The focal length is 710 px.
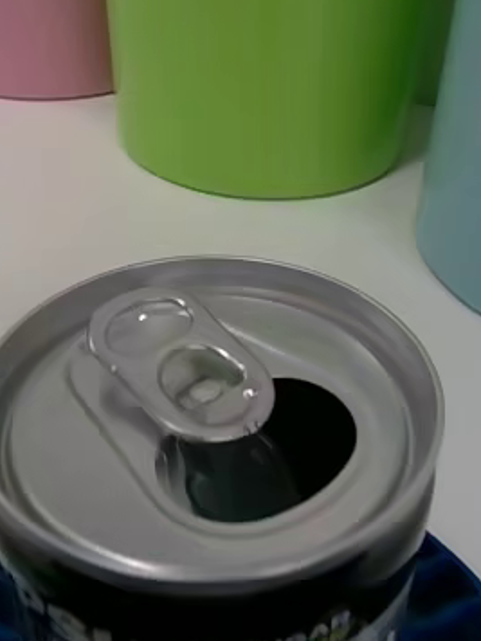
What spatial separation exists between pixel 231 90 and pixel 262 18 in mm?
32

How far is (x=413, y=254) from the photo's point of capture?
29.2 cm

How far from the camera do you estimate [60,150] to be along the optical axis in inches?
13.92

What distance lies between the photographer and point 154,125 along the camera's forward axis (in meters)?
0.318

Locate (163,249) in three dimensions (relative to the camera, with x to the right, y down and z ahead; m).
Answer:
(-0.032, -0.029, 0.288)

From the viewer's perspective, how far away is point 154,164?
0.332m

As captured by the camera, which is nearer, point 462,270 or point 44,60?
point 462,270

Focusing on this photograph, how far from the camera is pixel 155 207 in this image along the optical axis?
31.4cm

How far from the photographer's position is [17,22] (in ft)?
1.213

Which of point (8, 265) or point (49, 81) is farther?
point (49, 81)

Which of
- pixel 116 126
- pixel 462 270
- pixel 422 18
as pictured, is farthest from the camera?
pixel 116 126

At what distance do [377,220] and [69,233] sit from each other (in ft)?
0.436

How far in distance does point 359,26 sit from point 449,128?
6.1 cm

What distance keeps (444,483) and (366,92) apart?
6.78 inches

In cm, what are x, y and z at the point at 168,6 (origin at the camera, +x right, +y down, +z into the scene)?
(-2.9, -12.6, 27.8)

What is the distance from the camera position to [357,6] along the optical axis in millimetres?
272

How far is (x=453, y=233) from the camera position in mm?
262

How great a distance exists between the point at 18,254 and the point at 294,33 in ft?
0.459

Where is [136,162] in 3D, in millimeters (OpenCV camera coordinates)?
(-51, -78, 345)

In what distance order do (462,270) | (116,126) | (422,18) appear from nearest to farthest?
1. (462,270)
2. (422,18)
3. (116,126)

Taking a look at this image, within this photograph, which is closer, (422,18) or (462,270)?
(462,270)

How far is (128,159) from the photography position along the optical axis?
349mm

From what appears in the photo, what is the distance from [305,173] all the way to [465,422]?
13.9cm
